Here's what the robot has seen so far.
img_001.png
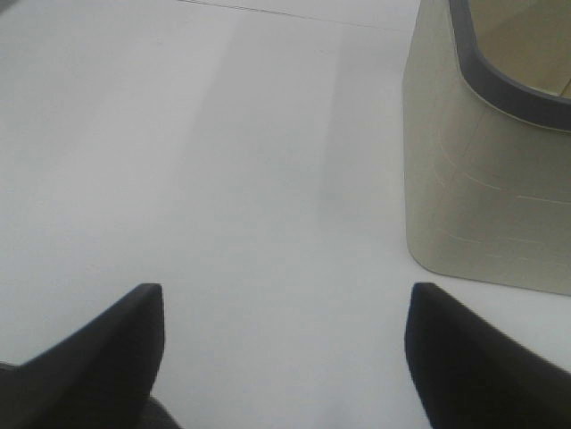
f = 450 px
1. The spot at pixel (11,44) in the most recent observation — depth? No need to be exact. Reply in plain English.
Its depth is about 61 centimetres.
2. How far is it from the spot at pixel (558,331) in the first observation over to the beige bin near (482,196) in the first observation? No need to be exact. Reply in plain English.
Close to 15 centimetres.
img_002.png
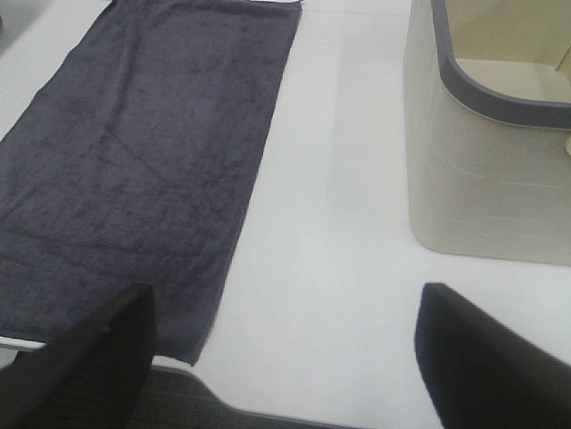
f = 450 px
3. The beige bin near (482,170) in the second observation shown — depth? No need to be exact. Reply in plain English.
About 34 centimetres from the camera.
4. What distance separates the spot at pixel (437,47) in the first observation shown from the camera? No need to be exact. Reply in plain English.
The camera is 37 centimetres from the spot at pixel (437,47) in the first observation shown.
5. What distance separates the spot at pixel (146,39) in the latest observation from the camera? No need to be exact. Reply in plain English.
68 centimetres.
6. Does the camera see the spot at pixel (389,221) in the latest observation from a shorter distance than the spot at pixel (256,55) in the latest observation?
Yep
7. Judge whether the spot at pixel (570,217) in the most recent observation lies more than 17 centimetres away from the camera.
Yep
